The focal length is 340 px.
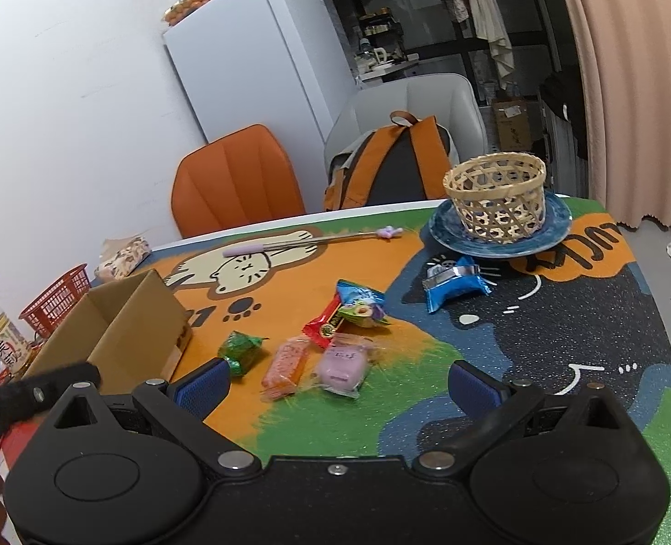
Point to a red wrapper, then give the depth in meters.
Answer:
(323, 325), 0.307 meters

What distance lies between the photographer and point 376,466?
0.183ft

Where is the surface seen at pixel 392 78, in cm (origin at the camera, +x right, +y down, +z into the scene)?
(33.5, -115.9, 179.2)

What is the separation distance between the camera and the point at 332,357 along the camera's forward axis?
26.4 centimetres

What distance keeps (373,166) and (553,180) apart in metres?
1.310

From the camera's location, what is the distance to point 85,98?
78.7 centimetres

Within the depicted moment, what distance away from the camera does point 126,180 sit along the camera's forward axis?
96.7 centimetres

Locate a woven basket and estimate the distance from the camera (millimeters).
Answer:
(495, 197), 281 millimeters

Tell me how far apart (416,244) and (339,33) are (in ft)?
4.584

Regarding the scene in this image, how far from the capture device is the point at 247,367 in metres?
0.317

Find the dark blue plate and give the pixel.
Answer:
(552, 234)

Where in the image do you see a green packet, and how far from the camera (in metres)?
(242, 351), 0.303 metres

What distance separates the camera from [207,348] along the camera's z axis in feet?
1.219

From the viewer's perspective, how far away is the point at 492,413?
71 mm

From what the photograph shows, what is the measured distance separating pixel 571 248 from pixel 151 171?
1.225 metres

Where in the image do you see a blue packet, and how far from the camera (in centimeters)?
(454, 285), 29.2 centimeters

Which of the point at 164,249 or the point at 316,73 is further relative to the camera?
the point at 316,73

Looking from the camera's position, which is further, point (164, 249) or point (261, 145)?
point (261, 145)

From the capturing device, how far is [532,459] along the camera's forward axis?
0.164 feet

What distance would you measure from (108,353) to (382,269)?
0.995 ft

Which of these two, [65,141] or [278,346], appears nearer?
[278,346]

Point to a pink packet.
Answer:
(344, 364)

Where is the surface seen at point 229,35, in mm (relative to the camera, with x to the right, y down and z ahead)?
(-372, -833, 951)
